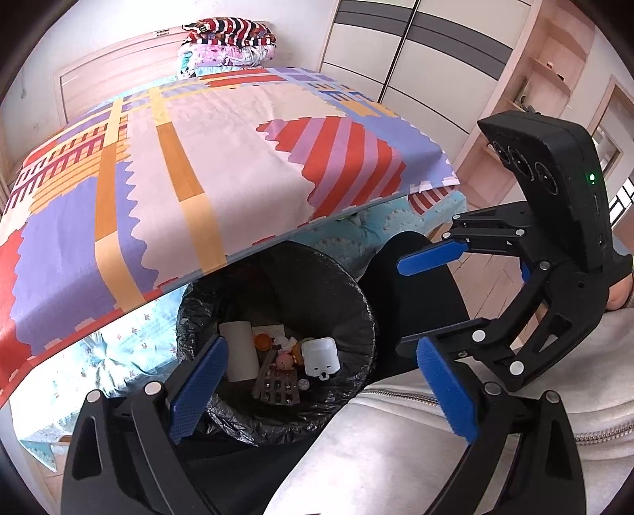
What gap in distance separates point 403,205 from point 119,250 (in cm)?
72.0

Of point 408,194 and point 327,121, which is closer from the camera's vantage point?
point 327,121

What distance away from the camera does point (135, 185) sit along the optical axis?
0.18 meters

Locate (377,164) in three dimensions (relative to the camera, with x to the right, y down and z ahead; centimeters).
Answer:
(7.1, -13.9, 29.3)

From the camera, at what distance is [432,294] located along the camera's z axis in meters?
0.39

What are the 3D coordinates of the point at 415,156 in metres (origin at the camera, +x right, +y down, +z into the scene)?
(0.150, -0.186, 0.344)

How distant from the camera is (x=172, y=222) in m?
0.17

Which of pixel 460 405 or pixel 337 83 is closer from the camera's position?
pixel 460 405

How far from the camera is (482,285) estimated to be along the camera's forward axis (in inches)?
51.22

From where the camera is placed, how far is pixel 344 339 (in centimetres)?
35.6

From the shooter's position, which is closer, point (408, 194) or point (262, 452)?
point (262, 452)

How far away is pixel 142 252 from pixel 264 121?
0.799 feet

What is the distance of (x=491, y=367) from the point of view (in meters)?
0.09

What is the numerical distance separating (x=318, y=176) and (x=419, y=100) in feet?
5.99

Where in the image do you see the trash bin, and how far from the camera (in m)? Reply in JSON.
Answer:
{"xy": [356, 300], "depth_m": 0.323}

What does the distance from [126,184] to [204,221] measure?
11.3 centimetres

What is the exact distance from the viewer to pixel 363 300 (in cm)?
31.5

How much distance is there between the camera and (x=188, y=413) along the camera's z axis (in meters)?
0.06
